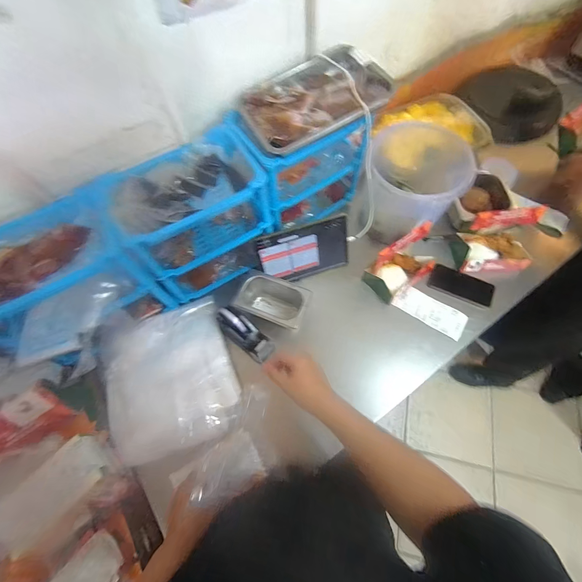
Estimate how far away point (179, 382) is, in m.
0.68
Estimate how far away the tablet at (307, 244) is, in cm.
80.7
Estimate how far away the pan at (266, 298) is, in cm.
78.2
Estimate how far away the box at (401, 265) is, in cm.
78.9
